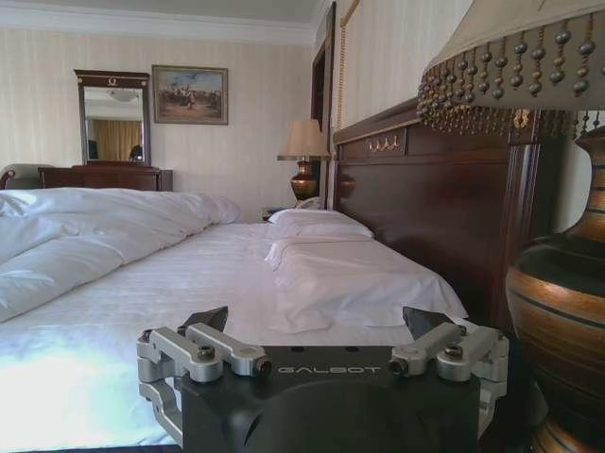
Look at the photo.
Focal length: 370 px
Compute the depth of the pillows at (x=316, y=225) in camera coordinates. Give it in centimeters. It's 173 centimeters away.
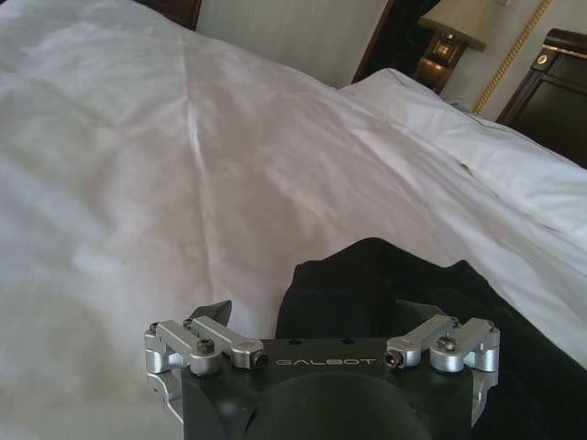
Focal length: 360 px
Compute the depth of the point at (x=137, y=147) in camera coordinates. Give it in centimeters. It's 35 centimeters away.
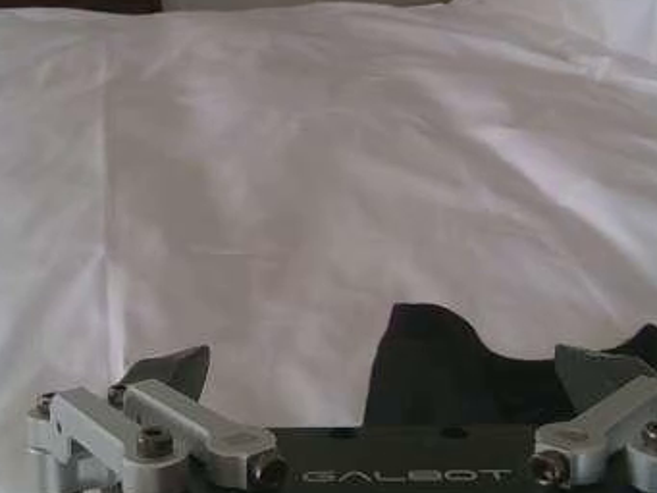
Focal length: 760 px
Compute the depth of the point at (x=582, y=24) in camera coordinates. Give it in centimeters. It's 114 centimeters away.
